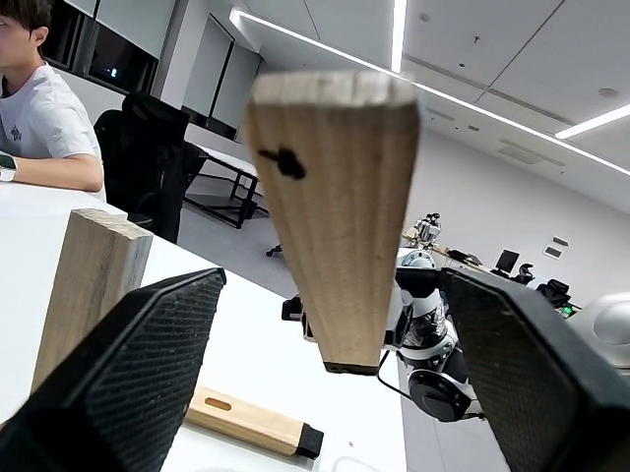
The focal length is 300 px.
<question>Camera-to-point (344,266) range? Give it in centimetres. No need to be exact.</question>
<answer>8 centimetres</answer>
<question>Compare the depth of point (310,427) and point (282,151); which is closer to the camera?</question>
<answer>Point (282,151)</answer>
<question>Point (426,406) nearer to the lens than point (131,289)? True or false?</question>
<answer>False</answer>
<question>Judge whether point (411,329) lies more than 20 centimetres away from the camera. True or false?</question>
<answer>True</answer>
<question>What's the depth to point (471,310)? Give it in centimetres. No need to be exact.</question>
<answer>8 centimetres</answer>
